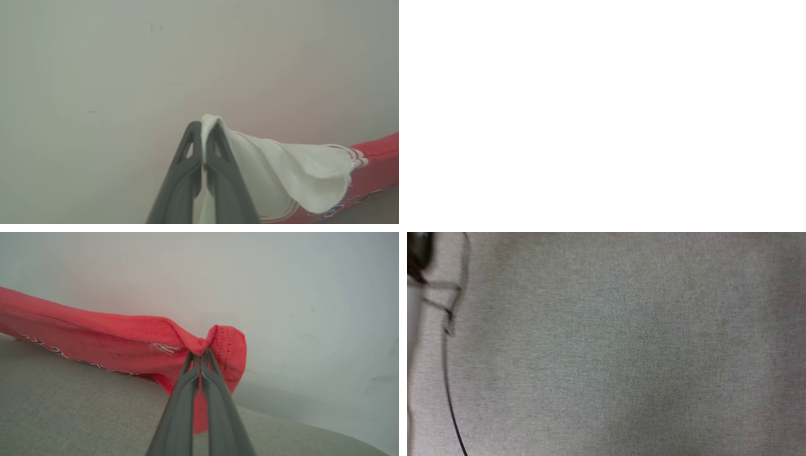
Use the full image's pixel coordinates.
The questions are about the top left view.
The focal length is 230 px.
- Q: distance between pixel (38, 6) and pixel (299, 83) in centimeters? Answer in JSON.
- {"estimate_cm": 36.7}
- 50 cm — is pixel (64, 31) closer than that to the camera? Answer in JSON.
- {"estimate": true}
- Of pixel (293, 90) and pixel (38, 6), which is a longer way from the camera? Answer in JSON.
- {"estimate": "pixel (293, 90)"}
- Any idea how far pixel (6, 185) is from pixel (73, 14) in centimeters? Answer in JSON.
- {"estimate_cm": 27.2}
